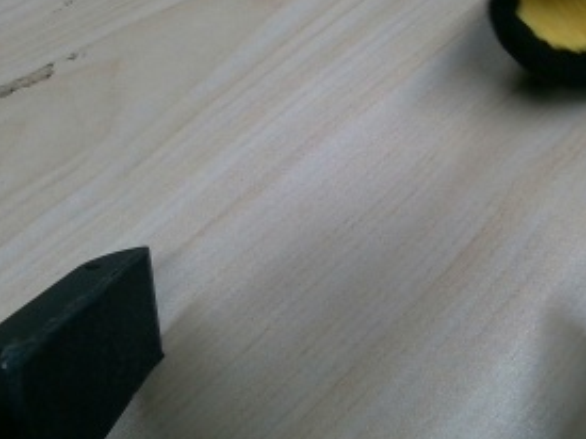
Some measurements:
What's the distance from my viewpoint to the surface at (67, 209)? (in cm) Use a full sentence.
In camera coordinates, the surface at (67, 209) has a depth of 11.9 centimeters.
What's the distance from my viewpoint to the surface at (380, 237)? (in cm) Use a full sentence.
In camera coordinates, the surface at (380, 237) has a depth of 10.7 centimeters.
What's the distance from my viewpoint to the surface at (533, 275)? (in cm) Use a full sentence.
In camera coordinates, the surface at (533, 275) has a depth of 9.9 centimeters.
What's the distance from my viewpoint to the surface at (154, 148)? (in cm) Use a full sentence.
In camera coordinates, the surface at (154, 148) has a depth of 12.5 centimeters.
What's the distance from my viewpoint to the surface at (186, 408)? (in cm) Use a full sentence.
In camera coordinates, the surface at (186, 408) has a depth of 9.3 centimeters.
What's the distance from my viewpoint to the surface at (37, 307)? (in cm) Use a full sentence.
In camera coordinates, the surface at (37, 307) has a depth of 6.7 centimeters.
